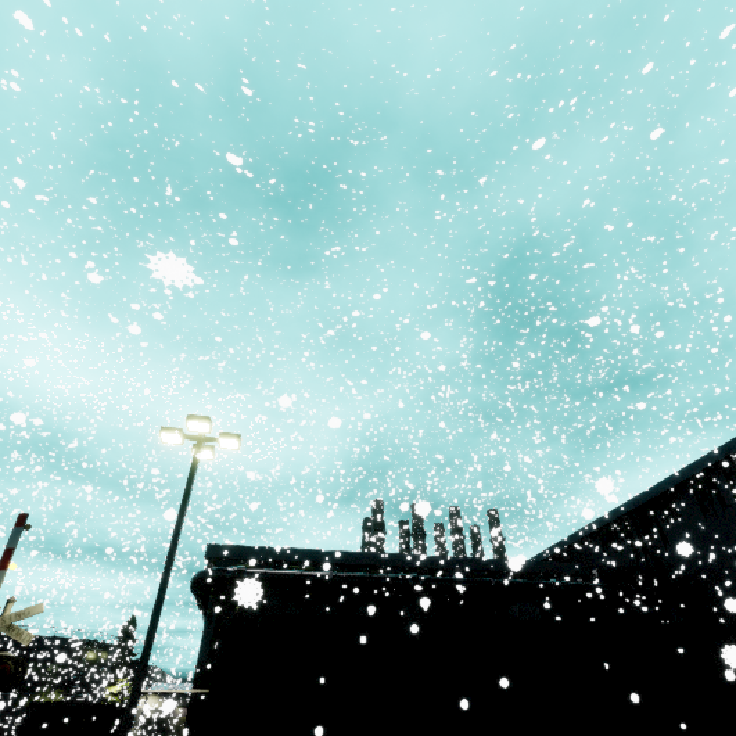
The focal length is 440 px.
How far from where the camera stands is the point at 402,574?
25771mm

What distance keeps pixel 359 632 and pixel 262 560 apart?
18.3 meters

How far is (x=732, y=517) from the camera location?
86.7 feet

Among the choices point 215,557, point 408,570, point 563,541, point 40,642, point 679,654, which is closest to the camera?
point 679,654

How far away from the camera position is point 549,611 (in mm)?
19464

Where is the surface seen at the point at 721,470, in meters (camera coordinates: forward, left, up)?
(27.62, -22.76, -6.63)

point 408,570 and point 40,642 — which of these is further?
point 40,642

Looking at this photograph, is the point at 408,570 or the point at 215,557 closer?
the point at 215,557

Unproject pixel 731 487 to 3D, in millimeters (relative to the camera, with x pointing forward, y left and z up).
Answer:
(26733, -22691, -7477)

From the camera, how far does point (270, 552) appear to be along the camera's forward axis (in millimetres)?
25560

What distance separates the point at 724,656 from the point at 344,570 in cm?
2604

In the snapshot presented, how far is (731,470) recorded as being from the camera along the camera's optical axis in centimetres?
2700

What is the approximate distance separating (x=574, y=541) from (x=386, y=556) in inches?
884

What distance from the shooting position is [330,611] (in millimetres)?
25084

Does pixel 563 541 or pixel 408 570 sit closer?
pixel 408 570

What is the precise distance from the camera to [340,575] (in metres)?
24.9

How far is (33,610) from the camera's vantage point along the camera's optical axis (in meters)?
12.0

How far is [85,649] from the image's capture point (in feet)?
194

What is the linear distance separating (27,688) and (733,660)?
7664cm

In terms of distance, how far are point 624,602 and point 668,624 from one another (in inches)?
898

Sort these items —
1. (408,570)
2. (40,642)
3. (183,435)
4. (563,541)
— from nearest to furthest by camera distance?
(183,435)
(408,570)
(563,541)
(40,642)

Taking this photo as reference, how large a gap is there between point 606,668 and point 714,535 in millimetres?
24831

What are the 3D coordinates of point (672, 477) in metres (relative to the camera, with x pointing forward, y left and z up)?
(29.76, -21.10, -7.61)
